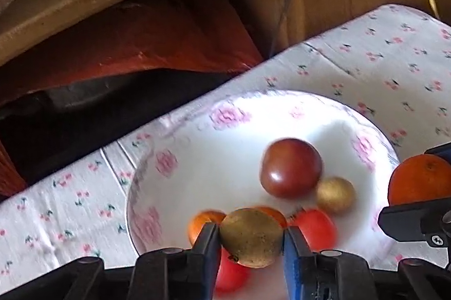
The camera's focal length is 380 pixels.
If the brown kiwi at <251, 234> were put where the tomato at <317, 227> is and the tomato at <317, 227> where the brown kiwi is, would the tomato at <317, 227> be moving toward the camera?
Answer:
Yes.
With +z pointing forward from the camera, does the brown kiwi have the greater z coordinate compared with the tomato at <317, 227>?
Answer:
No.
